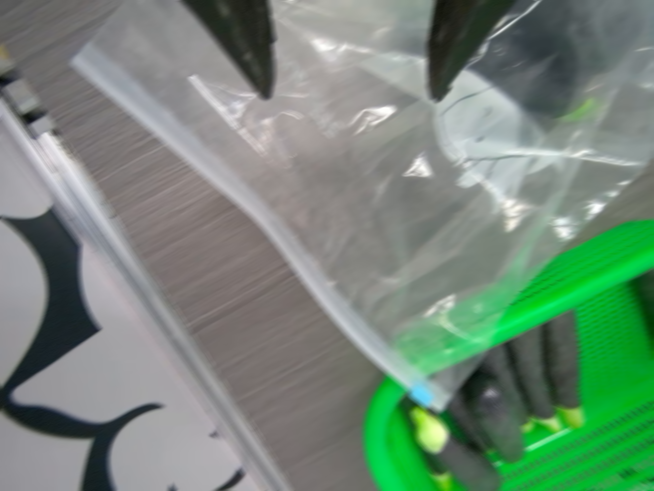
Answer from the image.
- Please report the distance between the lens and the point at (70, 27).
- 21.7 cm
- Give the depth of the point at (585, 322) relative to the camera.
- 27.3 cm
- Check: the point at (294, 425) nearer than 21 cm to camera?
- No
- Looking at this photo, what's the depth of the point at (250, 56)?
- 7.4 cm
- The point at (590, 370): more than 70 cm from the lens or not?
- No
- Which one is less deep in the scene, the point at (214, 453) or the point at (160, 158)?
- The point at (160, 158)
